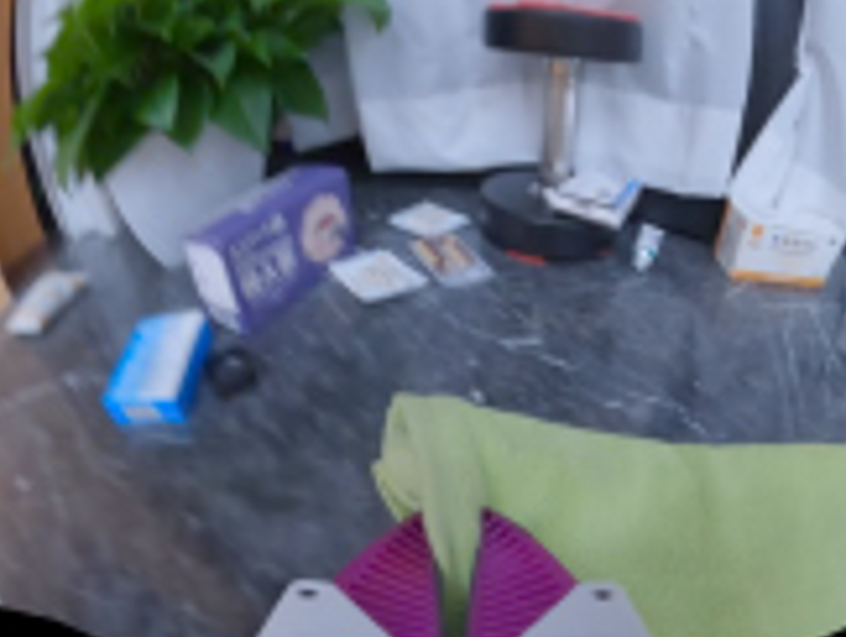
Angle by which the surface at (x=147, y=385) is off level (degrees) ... 1
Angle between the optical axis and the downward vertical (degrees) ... 52
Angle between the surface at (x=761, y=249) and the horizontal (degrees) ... 86
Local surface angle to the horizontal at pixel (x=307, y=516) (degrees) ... 0
